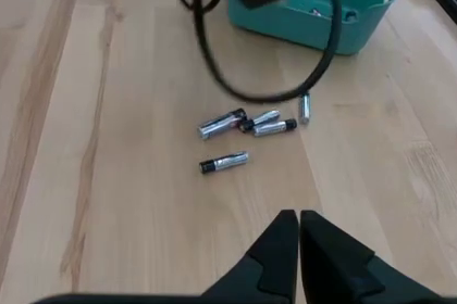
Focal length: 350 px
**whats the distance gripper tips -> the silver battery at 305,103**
0.275 m

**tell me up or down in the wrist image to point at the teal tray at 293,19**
Up

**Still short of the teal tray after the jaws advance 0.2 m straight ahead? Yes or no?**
Yes

